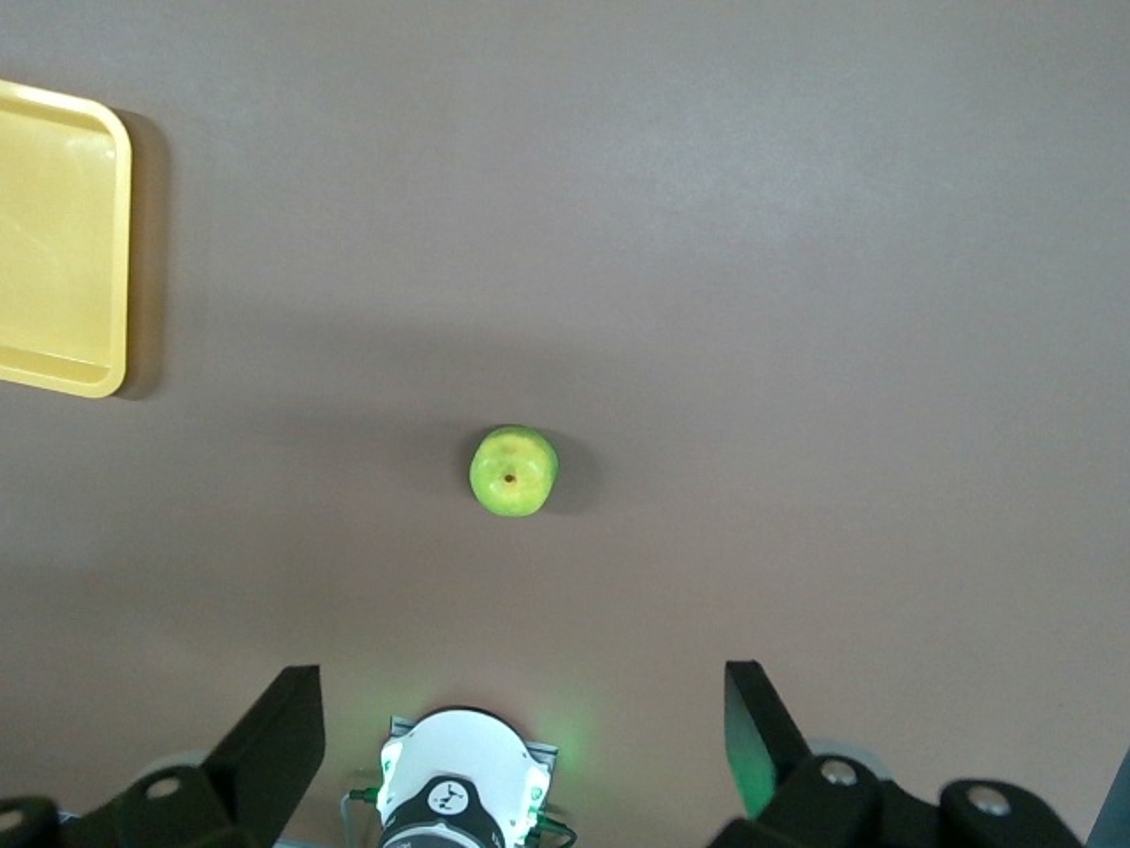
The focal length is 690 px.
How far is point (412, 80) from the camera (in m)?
0.58
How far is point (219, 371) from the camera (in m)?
0.66
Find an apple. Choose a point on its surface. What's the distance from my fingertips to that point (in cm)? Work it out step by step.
Where the fingertips would meet: at (524, 675), depth ≈ 16.4 cm
Apple: at (514, 472), depth ≈ 59.9 cm
Forward = object depth - fingertip depth = 59.9 - 16.4 = 43.5 cm
Right of the fingertips ≈ -3.7 cm
Down from the fingertips ≈ -2.0 cm
Straight-line distance = √(forward² + right² + down²) = √(43.5² + (-3.7)² + (-2.0)²) = 43.7 cm
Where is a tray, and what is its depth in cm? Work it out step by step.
Location: (53, 232)
Edge pixels: (66, 94), (66, 393)
Size in the image = 393 - 94 = 299 px
Actual size ≈ 26.3 cm
Distance = focal length · actual size / size in the image = 690 · 26.3 / 299 = 60.7 cm
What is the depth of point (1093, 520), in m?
0.64
